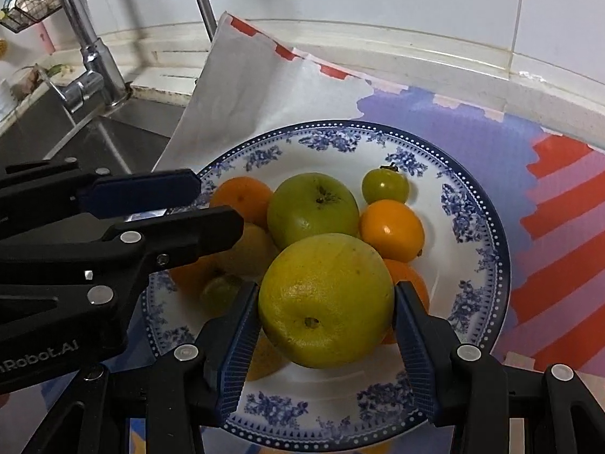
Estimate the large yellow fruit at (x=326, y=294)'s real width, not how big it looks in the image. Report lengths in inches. The large yellow fruit at (x=326, y=294): about 1.7in.
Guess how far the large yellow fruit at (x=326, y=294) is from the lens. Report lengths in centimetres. Close to 9.5cm.
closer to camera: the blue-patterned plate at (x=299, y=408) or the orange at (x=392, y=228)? Pretty sure it's the blue-patterned plate.
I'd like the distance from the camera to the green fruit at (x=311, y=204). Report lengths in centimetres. It's about 16.5cm away.
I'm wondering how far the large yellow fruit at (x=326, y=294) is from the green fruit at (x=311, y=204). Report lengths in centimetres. Around 7.4cm.
